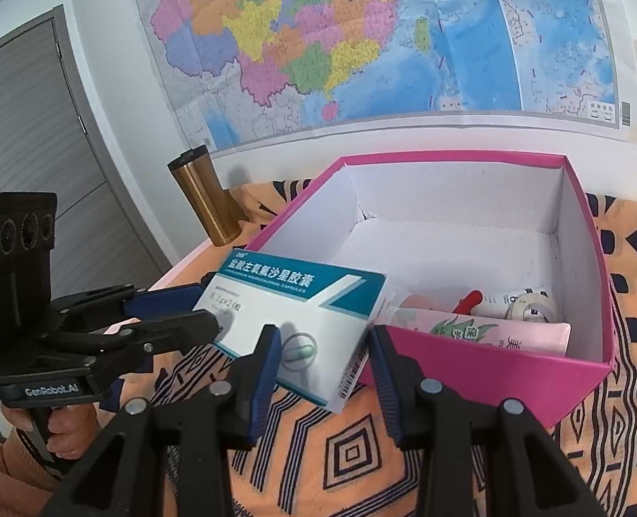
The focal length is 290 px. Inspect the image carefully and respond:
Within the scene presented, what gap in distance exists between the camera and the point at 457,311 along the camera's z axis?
0.193 metres

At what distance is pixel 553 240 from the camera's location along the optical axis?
254 millimetres

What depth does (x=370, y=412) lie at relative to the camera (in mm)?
207

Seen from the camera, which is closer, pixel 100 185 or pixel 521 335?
pixel 521 335

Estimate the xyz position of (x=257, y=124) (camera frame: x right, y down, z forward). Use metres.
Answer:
(-0.119, -0.260, 0.504)

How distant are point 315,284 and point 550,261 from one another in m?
0.275

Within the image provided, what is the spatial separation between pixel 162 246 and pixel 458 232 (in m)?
1.458

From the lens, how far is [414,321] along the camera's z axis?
0.617 feet

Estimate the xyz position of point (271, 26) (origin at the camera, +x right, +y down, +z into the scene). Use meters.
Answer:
(-0.076, -0.368, 0.337)

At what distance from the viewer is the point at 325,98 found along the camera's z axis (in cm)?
38.5

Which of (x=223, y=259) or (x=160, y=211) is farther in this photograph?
(x=160, y=211)

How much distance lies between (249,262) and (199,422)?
4.70 inches

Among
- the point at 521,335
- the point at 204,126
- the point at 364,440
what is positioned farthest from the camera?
the point at 204,126

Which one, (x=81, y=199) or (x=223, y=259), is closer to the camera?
(x=223, y=259)

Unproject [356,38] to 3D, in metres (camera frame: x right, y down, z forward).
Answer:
(0.049, -0.290, 0.292)

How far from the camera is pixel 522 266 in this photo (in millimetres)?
252

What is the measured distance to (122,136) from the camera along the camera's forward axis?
3.255 feet

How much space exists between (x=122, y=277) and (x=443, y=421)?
5.146 feet

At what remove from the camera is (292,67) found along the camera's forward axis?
0.375 m

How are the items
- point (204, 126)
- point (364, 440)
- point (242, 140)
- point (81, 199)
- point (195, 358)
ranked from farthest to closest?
point (81, 199)
point (204, 126)
point (242, 140)
point (195, 358)
point (364, 440)

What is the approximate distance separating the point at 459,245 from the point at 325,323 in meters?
0.257

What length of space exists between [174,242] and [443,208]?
1.328m

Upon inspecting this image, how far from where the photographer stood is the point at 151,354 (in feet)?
0.391
